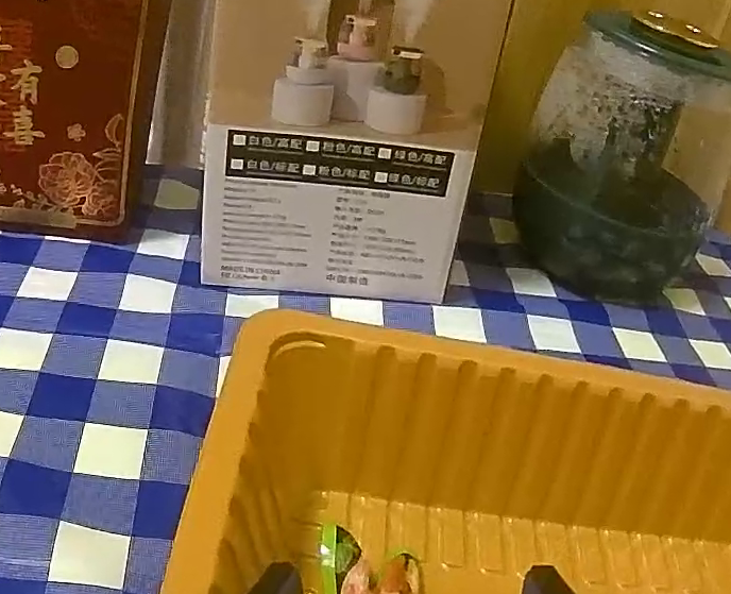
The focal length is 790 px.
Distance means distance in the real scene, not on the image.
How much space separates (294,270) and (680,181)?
0.224m

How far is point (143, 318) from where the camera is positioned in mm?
390

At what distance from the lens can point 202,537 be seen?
0.675 feet

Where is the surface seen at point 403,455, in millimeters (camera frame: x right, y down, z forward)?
(15, 62, 309)

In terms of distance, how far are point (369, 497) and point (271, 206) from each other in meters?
0.162

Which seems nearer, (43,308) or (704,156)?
(43,308)

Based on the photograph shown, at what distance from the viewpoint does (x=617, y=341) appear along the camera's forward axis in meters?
0.444

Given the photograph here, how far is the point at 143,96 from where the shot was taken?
1.315 ft

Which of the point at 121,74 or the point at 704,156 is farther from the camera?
the point at 704,156

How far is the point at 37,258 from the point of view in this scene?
0.412 metres

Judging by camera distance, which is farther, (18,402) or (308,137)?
(308,137)

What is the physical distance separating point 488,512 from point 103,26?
0.296m

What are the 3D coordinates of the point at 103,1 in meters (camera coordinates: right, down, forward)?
(-0.130, -0.149, 0.361)

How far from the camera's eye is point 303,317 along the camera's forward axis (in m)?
0.299

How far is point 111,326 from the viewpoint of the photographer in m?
0.377

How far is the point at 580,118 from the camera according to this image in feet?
1.416

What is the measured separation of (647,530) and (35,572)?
251 millimetres
